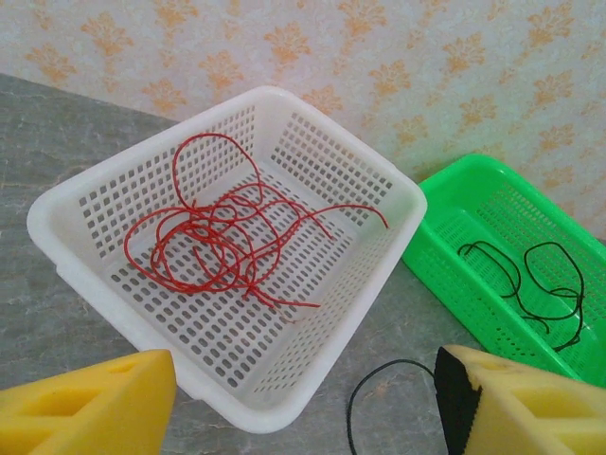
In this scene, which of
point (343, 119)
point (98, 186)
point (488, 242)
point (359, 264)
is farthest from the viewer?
point (488, 242)

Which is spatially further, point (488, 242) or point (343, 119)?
point (488, 242)

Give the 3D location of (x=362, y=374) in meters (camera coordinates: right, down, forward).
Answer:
(0.070, 0.162, 0.410)

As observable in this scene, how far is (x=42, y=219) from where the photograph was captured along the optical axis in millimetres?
286

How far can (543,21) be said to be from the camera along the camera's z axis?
43.4cm

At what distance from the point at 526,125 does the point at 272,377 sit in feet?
1.668

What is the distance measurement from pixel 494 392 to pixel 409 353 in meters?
0.409

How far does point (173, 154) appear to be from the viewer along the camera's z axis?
39.4 cm

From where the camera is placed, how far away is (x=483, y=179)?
59.5cm

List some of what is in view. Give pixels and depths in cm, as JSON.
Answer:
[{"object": "white basket", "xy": [312, 303], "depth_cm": 43.3}, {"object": "green basket", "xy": [445, 256], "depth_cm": 43.4}]

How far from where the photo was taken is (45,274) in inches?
14.32

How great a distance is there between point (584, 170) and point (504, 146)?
16.0 centimetres

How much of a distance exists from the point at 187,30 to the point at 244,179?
0.195 meters

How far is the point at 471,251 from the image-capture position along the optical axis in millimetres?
581

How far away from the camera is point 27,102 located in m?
0.479

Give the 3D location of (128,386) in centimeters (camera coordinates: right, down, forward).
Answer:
(-3.4, 3.1, 7.3)

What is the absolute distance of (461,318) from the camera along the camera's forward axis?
48.6 cm

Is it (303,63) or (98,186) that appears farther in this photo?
(303,63)
